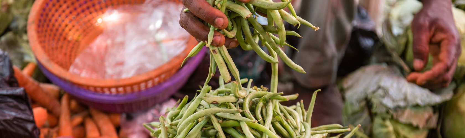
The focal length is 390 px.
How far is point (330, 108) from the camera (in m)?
1.055
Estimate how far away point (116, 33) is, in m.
0.932
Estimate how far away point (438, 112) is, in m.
0.918
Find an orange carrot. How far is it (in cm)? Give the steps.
Pixel: (37, 92)
Edge pixels: (13, 68), (59, 113)
Size in pixels = sqrt((59 - 13)^2 + (113 - 68)^2) = 64 px
Actual size ≈ 13.6 cm
Distance = focal length * actual size / size in pixels = 390 * 13.6 / 64 = 82.9 cm
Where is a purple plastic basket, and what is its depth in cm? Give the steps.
Pixel: (132, 97)
Edge pixels: (49, 79), (186, 81)
Size in pixels = sqrt((186 - 49)^2 + (81 - 79)^2) = 137 px
Actual size ≈ 28.5 cm
Distance = focal length * actual size / size in pixels = 390 * 28.5 / 137 = 81.1 cm
